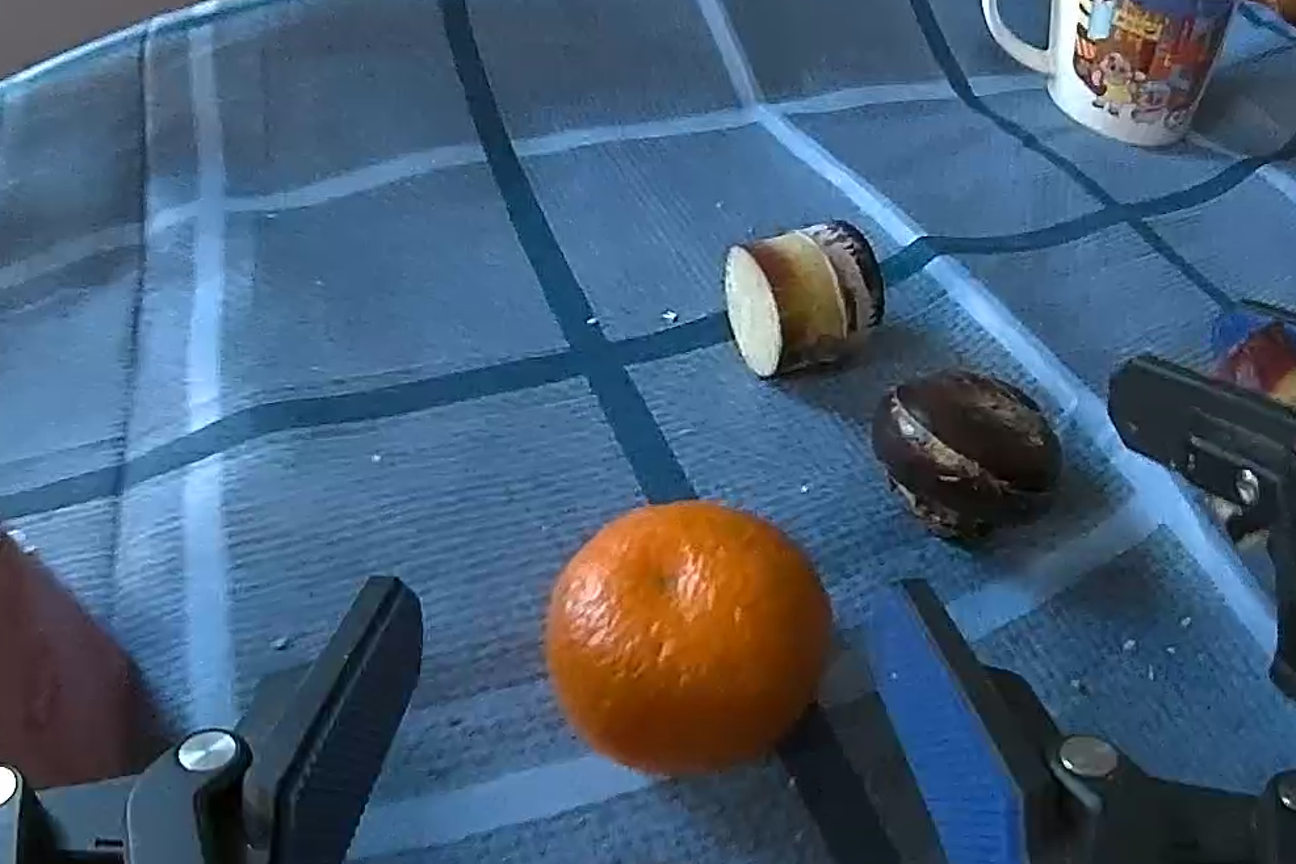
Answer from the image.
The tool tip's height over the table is 0.024 m.
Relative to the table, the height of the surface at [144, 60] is 0.049 m.
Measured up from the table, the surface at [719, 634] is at 0.031 m.
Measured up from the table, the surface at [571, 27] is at 0.030 m.
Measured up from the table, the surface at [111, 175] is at 0.022 m.
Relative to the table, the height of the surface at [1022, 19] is 0.029 m.
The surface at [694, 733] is 0.021 m above the table.
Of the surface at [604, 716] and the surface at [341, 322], the surface at [604, 716] is higher.
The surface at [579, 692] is 0.023 m above the table.
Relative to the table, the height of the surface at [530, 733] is 0.000 m.
